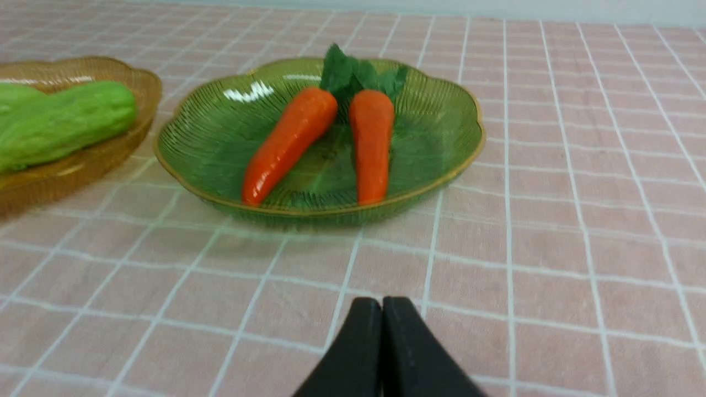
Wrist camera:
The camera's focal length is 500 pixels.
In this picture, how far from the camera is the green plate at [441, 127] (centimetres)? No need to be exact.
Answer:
44 cm from the camera.
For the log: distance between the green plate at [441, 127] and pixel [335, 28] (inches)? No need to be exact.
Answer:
My estimate is 12 in.
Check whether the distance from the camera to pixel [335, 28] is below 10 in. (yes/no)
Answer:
no
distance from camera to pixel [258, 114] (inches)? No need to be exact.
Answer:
18 in or so.
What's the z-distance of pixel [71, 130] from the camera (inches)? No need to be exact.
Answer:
Close to 16 in.
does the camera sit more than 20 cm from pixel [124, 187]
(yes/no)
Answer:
yes
